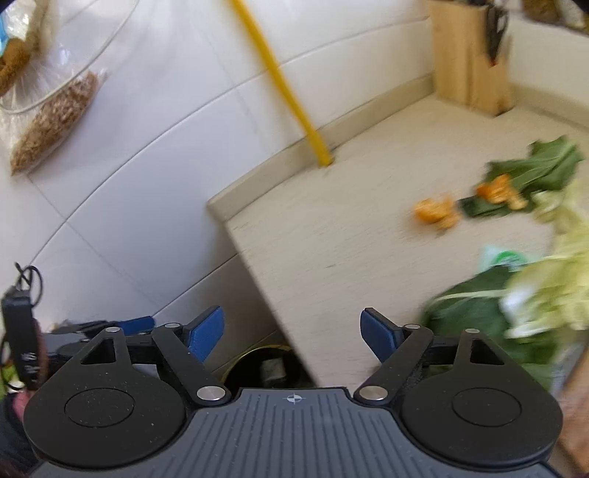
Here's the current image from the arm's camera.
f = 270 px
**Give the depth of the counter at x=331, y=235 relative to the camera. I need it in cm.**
31.1 cm

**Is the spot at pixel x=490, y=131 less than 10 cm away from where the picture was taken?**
no

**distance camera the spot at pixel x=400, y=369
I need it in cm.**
6.7 cm

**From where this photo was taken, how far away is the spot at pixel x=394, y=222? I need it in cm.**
28.4 cm

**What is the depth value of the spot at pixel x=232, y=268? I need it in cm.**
50.1 cm

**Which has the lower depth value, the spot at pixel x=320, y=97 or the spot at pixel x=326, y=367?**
the spot at pixel x=326, y=367

